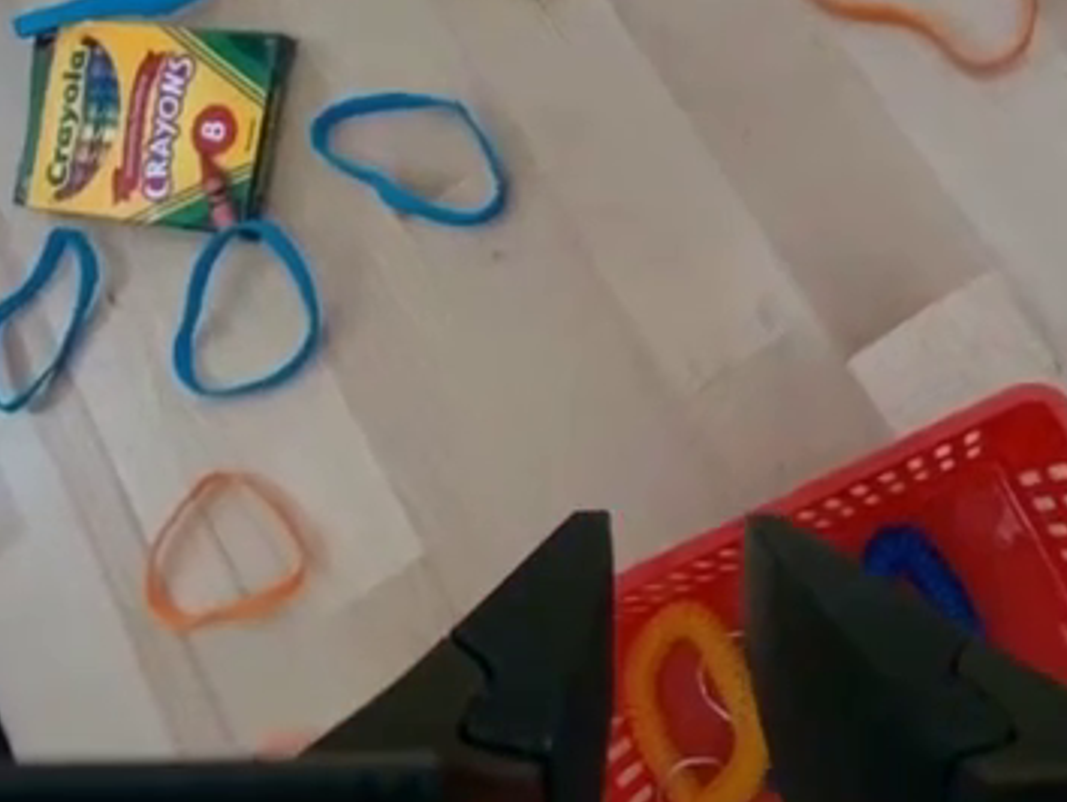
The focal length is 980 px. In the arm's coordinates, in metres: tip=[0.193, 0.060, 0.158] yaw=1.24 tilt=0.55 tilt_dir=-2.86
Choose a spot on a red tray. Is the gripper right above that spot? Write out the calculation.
Red tray: pixel (972, 571)
Spot straight below the gripper: (841, 503)
Error right in the image ≈ 0.034 m
Error up in the image ≈ -0.018 m
Image right, in the arm's axes = (cos(yaw), sin(yaw)) = (cos(1.24), sin(1.24)) = (0.325, 0.946)
Image up, in the arm's axes = (-sin(yaw), cos(yaw)) = (-0.946, 0.325)
Move = error right × image right + error up × image up = 0.034 × (0.325, 0.946) + (-0.018) × (-0.946, 0.325) = (0.028, 0.026) m
Target = tip + move = (0.193, 0.060) + (0.028, 0.026) = (0.221, 0.086) m
Distance to move = √(0.028² + 0.026²) = 0.038 m
Lined up (within 0.02 m)? 0.038 ≥ 0.02, so no
